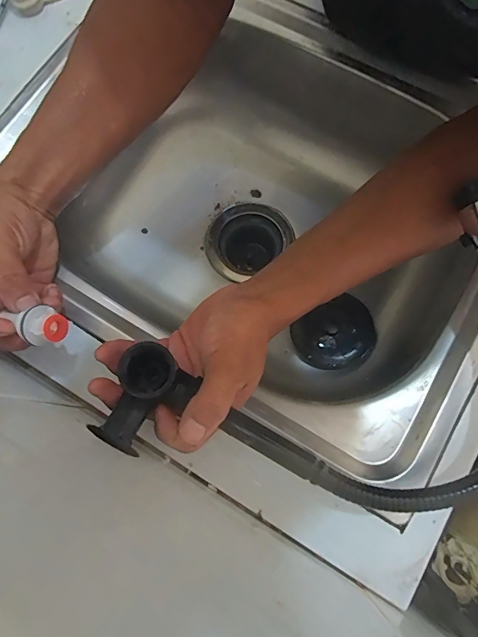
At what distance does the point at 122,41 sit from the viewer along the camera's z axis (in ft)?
1.071

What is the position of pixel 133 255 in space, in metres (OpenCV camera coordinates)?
(-0.134, -0.079, 0.515)

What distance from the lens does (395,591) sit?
0.985 ft

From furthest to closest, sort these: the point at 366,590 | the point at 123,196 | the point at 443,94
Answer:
the point at 123,196 → the point at 443,94 → the point at 366,590

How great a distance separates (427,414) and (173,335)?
21.4 cm

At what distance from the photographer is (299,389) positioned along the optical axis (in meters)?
0.450

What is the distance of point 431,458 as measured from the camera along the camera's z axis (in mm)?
321

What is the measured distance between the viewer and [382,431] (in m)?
0.333

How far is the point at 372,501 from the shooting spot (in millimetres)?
267

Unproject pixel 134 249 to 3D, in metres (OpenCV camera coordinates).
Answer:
(-0.132, -0.086, 0.515)

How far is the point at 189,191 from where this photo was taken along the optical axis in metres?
0.527

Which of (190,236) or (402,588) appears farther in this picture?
(190,236)

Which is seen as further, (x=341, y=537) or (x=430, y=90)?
(x=430, y=90)

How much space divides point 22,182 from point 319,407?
301mm

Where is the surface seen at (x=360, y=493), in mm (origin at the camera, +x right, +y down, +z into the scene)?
(80, 115, 269)

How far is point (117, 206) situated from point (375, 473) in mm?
403

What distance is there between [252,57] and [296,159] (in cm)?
12.5

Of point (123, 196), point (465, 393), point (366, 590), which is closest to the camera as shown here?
point (366, 590)

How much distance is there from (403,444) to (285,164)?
0.362m

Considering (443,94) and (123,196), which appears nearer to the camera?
(443,94)

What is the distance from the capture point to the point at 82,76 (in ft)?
1.084

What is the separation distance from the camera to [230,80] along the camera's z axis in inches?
19.46

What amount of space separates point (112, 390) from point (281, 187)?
35.7 cm
